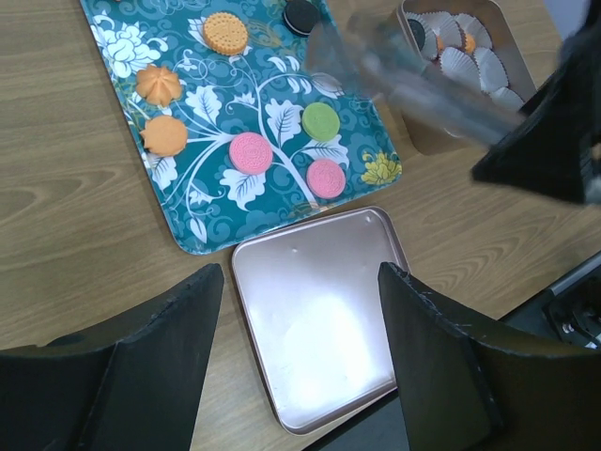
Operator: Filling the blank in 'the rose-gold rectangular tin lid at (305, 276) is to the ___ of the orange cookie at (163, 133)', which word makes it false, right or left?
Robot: left
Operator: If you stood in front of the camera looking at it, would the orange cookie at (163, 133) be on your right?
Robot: yes
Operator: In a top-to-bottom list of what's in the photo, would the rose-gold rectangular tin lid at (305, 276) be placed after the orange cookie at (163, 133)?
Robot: yes
